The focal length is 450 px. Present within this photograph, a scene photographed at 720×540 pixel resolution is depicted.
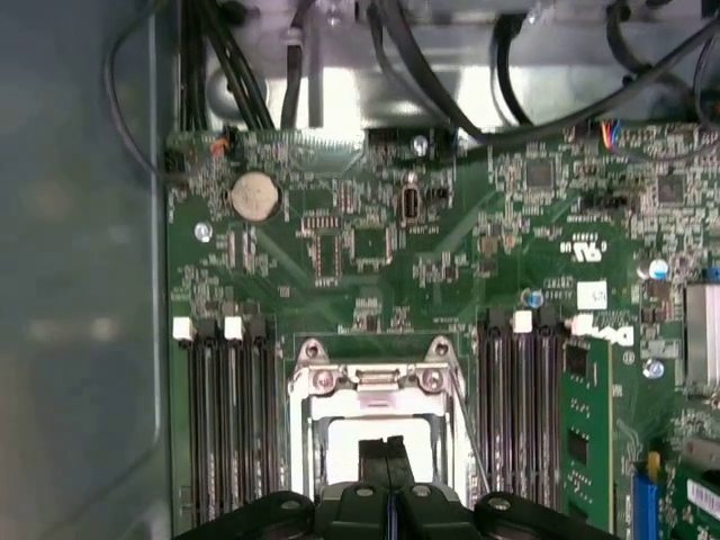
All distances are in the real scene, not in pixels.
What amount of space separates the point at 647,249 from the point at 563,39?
104 millimetres

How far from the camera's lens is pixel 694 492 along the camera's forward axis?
0.162m

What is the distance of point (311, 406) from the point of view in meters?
0.188

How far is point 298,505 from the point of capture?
0.102 m

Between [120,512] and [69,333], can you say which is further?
[120,512]

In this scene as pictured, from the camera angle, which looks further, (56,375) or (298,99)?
(298,99)

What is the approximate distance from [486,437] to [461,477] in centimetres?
2.1

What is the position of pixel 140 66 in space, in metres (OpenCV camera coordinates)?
(-0.087, -0.083, 0.176)

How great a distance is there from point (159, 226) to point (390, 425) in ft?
0.424

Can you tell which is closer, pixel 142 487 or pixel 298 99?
pixel 142 487

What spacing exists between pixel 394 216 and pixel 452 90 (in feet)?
0.225

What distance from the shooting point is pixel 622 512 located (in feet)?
0.633

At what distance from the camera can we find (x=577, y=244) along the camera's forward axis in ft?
0.635

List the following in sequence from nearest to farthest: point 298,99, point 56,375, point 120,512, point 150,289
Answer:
point 56,375 → point 120,512 → point 150,289 → point 298,99

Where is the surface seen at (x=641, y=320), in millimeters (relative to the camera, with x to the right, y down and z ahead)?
(124, 20, 193)

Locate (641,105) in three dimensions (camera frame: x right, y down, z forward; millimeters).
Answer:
(132, -79, 205)

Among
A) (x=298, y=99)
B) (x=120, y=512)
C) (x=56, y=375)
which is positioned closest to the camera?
(x=56, y=375)

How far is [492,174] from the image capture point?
194mm

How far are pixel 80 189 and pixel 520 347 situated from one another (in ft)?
0.569

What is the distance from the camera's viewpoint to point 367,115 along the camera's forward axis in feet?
0.683

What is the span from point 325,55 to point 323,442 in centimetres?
17.5

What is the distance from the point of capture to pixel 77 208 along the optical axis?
0.449 feet

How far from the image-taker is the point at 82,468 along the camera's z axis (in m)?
0.137
